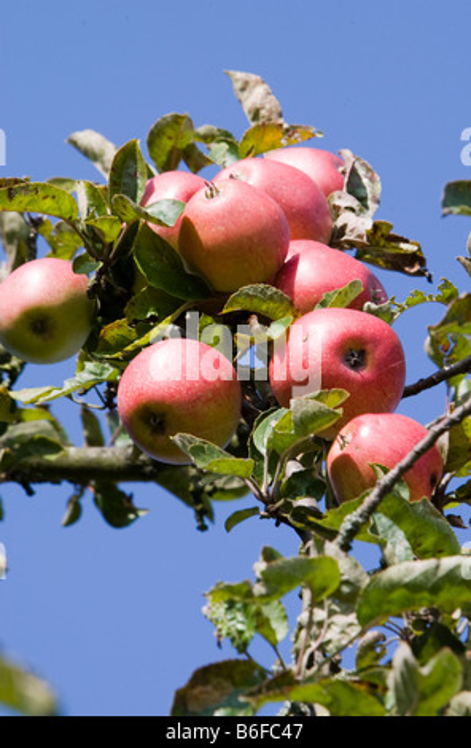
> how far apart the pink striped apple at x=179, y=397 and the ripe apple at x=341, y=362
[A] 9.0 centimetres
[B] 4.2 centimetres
A
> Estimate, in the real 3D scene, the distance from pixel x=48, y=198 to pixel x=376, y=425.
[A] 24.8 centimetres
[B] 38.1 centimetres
A
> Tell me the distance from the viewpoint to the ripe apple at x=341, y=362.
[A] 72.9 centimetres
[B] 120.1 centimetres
A
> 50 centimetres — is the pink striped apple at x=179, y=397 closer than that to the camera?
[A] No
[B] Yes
A
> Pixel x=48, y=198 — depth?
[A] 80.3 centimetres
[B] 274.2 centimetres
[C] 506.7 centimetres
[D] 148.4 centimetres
A
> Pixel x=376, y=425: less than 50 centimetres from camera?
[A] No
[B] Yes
A
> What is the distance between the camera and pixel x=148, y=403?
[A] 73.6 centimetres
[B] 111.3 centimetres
A
